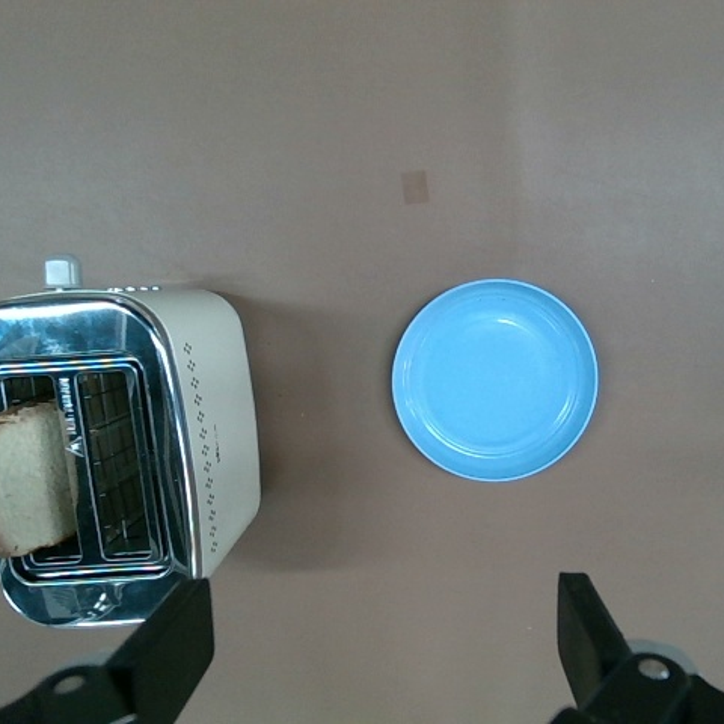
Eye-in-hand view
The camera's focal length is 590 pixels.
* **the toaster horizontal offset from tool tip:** left 18.7 centimeters
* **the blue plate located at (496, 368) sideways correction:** right 8.0 centimeters
